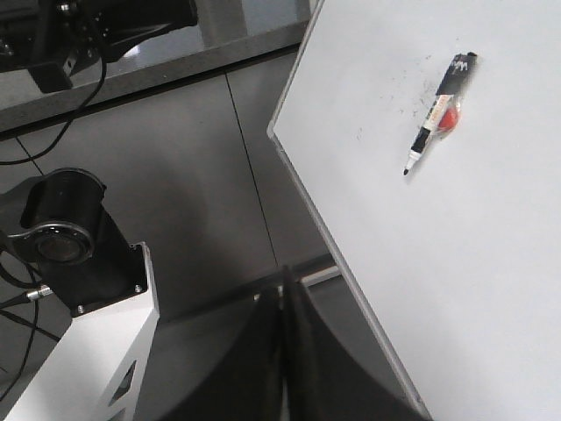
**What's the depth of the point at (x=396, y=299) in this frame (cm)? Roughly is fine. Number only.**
52

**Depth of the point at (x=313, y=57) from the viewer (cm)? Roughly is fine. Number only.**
75

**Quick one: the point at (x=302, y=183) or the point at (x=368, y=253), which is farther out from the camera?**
point at (x=302, y=183)

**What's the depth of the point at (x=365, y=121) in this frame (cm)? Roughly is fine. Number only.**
60

